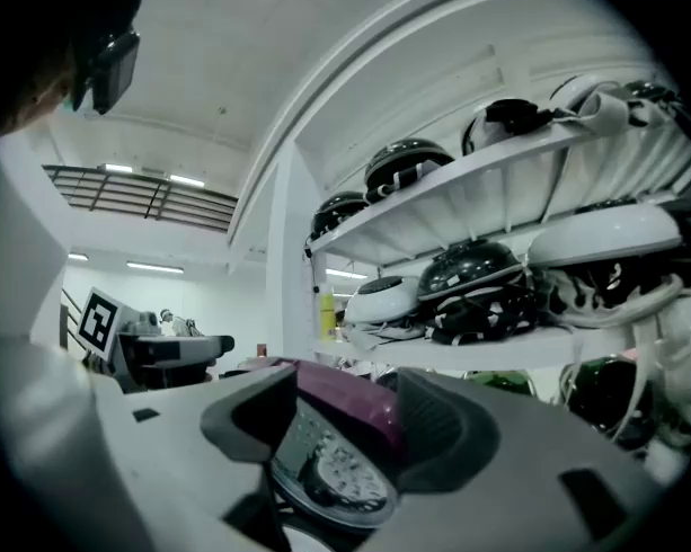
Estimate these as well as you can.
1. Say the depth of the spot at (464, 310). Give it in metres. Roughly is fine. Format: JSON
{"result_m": 0.27}
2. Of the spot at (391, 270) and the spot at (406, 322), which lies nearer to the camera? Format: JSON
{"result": "spot at (406, 322)"}
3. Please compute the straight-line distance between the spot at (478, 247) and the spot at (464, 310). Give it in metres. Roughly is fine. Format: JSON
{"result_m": 0.17}
